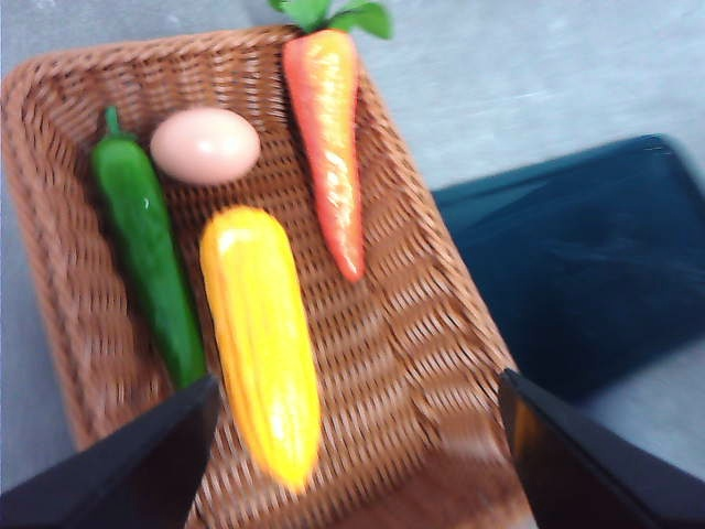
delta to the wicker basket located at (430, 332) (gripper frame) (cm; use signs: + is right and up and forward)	+4, -6, +15
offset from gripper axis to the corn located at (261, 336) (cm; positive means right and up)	-5, -5
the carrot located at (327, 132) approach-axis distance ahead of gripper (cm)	19
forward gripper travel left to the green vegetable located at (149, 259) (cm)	14
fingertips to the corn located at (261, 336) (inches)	5
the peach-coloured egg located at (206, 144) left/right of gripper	left
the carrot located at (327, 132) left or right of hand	left
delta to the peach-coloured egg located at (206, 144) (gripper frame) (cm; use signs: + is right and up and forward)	-9, +4, +18
